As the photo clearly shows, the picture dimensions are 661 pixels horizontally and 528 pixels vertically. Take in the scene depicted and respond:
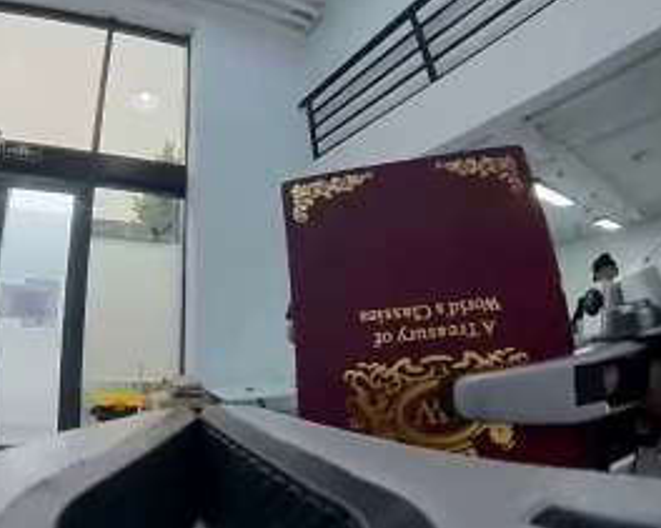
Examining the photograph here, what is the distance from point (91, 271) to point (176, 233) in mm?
920

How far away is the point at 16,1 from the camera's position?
8.233 ft

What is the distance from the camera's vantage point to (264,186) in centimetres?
383.1

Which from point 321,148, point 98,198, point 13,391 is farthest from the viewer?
point 321,148

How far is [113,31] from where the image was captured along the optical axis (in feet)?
10.692

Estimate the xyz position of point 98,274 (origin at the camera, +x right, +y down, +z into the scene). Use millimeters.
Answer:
(-2007, 129, 2907)

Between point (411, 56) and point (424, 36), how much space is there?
7.82 inches

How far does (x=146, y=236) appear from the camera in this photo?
3257 mm

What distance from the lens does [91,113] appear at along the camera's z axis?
9.903ft

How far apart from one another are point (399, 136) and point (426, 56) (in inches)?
28.24

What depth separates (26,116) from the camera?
8.526ft

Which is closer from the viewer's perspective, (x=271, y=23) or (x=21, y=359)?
(x=21, y=359)

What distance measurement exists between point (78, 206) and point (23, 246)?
0.628 m

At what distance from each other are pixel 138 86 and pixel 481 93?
3.252 meters

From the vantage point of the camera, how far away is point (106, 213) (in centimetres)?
302.3

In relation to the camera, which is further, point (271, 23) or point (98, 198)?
point (271, 23)

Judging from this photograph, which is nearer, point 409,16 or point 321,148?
point 409,16

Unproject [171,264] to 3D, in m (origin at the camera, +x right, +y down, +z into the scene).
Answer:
(-1.483, 0.020, 3.373)

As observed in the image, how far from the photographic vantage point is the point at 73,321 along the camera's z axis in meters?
2.691

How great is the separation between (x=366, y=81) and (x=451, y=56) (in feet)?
3.206

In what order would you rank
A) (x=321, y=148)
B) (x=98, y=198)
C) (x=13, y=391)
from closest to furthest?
(x=13, y=391) < (x=98, y=198) < (x=321, y=148)

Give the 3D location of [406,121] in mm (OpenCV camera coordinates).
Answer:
(652, -1119, 3042)

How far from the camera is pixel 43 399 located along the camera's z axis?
2.454m
